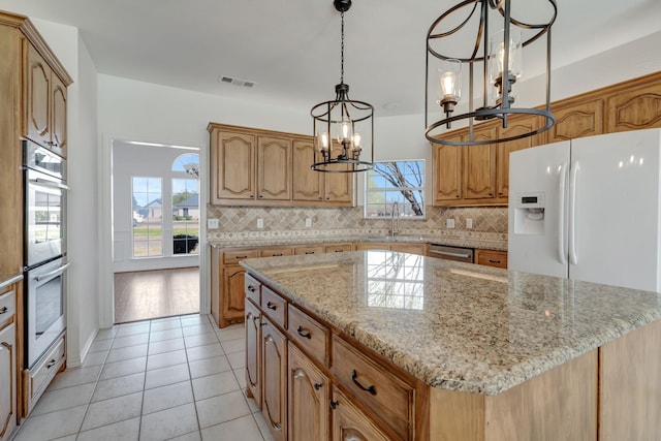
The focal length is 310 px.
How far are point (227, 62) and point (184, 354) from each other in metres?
2.74

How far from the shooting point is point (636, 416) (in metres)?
1.00

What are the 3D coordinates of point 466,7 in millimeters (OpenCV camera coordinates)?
(960, -1504, 2217)

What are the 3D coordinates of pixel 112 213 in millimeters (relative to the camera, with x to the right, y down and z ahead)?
(-2323, -77, 3334)

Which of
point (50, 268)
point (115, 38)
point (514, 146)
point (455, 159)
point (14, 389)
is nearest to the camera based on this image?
point (14, 389)

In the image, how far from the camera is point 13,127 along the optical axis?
1731 mm

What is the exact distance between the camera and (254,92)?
3766mm

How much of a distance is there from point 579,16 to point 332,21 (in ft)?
6.10

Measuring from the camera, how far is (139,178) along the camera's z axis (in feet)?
21.8

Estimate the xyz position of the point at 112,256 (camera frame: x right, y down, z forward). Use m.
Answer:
(-2.31, 0.38, 3.32)

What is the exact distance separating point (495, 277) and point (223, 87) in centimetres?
344

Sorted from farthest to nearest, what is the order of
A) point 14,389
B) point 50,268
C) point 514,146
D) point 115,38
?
point 514,146, point 115,38, point 50,268, point 14,389

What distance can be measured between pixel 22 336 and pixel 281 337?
60.3 inches

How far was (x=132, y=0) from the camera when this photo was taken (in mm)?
2184

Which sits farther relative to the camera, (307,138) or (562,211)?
(307,138)

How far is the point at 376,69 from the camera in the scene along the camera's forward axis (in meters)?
3.23

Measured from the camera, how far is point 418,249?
3.91m

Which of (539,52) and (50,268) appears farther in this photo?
(539,52)

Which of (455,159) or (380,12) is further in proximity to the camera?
(455,159)

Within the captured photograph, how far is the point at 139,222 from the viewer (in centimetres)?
672

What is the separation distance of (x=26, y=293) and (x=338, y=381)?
6.28 ft

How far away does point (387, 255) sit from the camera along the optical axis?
88.0 inches

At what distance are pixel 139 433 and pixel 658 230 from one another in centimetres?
321
